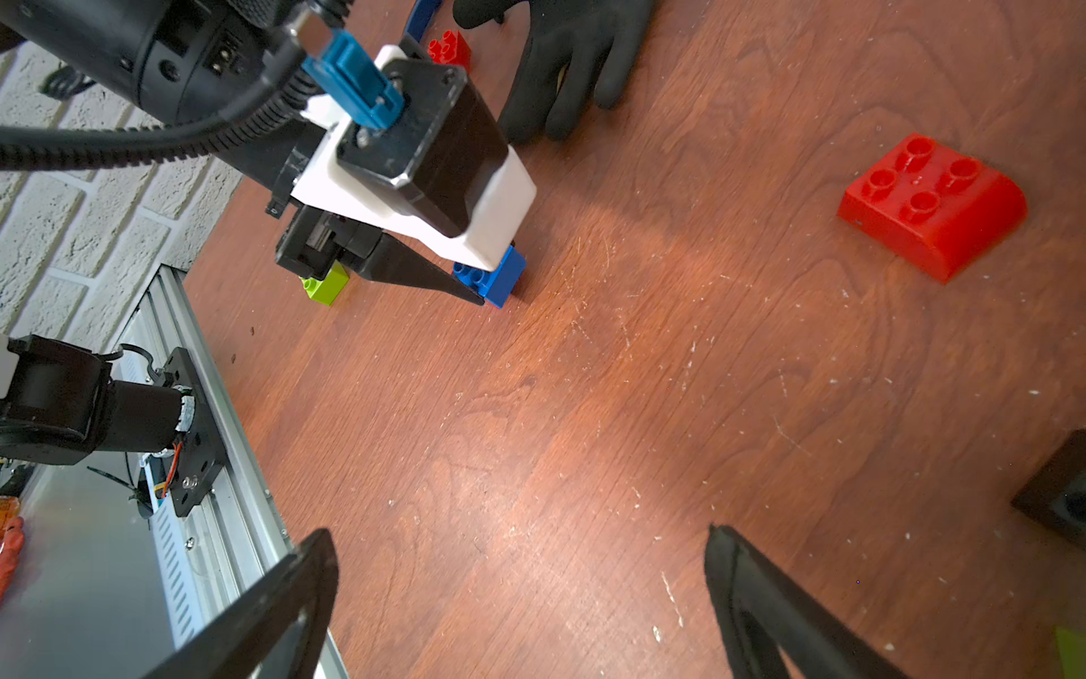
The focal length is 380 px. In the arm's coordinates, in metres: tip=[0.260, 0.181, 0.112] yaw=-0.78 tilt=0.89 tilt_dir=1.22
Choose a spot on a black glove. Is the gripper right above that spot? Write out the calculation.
Black glove: at (565, 58)
Spot straight below the gripper: (627, 513)
Offset right in the picture ≈ -0.018 m
Offset up in the picture ≈ 0.270 m
Picture right, in the arm's axes = (cos(yaw), sin(yaw)) = (cos(-0.78), sin(-0.78)) = (0.711, -0.703)
Picture up, in the arm's axes = (-sin(yaw), cos(yaw)) = (0.703, 0.711)
Move = offset right · picture right + offset up · picture up = -0.018 · (0.711, -0.703) + 0.270 · (0.703, 0.711) = (0.177, 0.205) m
New position = tip + move = (0.260, 0.181) + (0.177, 0.205) = (0.437, 0.386) m
Distance to move = √(0.177² + 0.205²) = 0.271 m
Lined up (within 0.02 m)? 0.271 ≥ 0.02, so no
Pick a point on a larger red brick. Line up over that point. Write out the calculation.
Larger red brick: at (931, 202)
Spot straight below the gripper: (627, 513)
Offset right in the picture ≈ 0.129 m
Offset up in the picture ≈ 0.109 m
Picture right, in the arm's axes = (cos(yaw), sin(yaw)) = (cos(-0.78), sin(-0.78)) = (0.711, -0.703)
Picture up, in the arm's axes = (-sin(yaw), cos(yaw)) = (0.703, 0.711)
Move = offset right · picture right + offset up · picture up = 0.129 · (0.711, -0.703) + 0.109 · (0.703, 0.711) = (0.168, -0.013) m
New position = tip + move = (0.260, 0.181) + (0.168, -0.013) = (0.428, 0.168) m
Distance to move = √(0.168² + (-0.013)²) = 0.169 m
Lined up before moving (within 0.02 m)? 0.169 ≥ 0.02, so no
